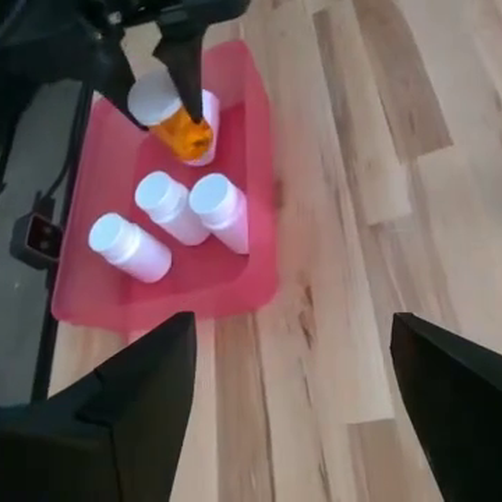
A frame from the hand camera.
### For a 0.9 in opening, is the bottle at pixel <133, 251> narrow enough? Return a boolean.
false

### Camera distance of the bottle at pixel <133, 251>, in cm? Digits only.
38.4

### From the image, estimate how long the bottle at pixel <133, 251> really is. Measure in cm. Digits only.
7.6

